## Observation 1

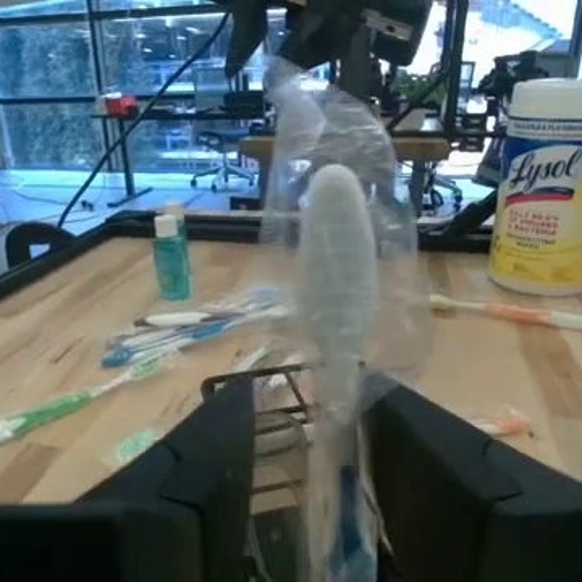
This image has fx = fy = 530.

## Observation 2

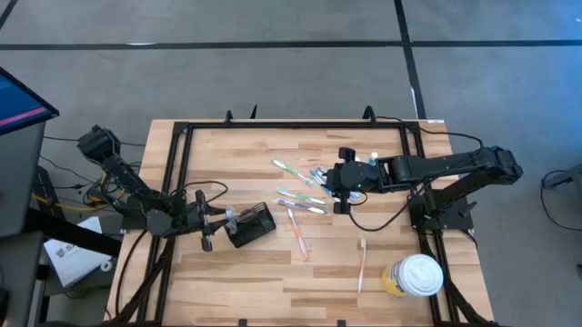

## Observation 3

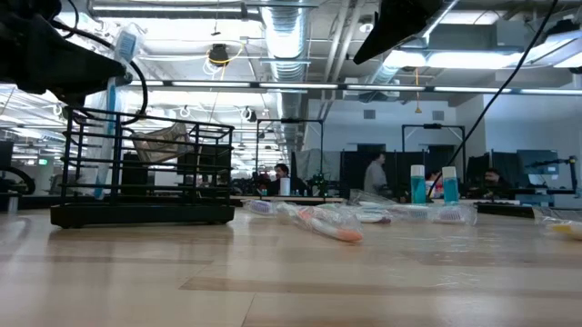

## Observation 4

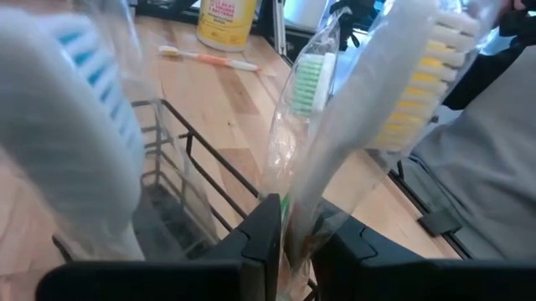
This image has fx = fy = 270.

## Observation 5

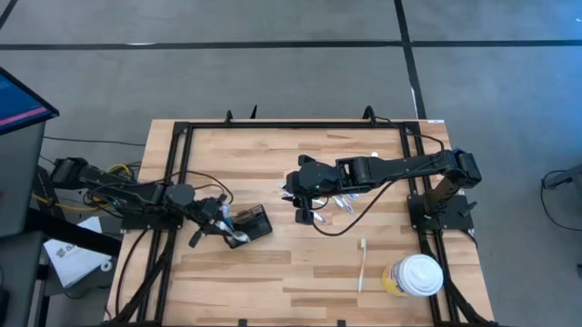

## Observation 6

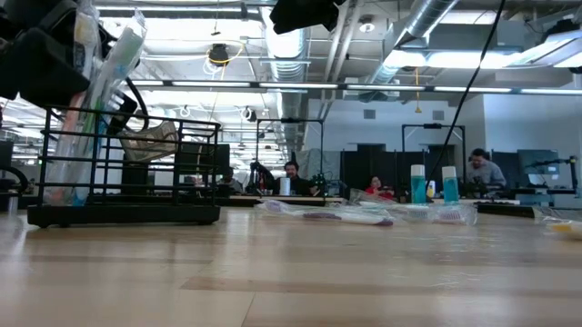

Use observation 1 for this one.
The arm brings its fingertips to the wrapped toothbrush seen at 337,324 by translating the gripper 0.003m right, 0.017m up and 0.006m back.
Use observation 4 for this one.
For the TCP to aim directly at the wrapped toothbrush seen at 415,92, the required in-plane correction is 0.023m right and 0.047m up.
